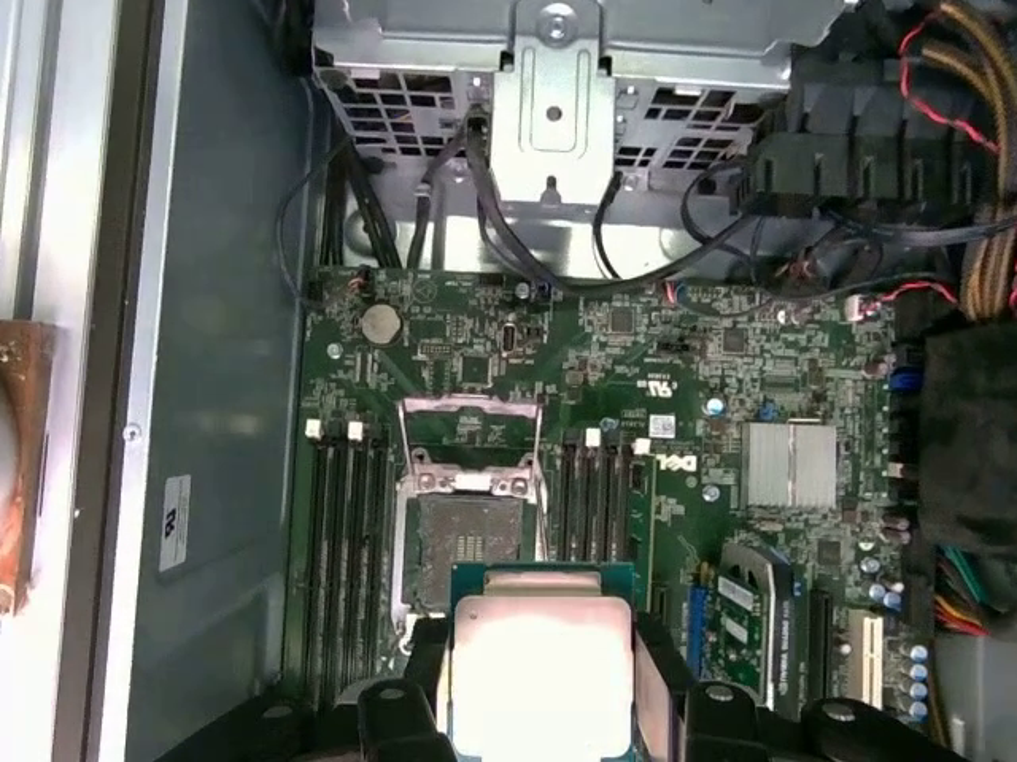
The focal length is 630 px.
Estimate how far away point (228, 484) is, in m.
0.247
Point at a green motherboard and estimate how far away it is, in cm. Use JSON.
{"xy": [690, 443], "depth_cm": 32.0}
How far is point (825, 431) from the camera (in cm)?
31.3
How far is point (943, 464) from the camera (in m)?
0.279
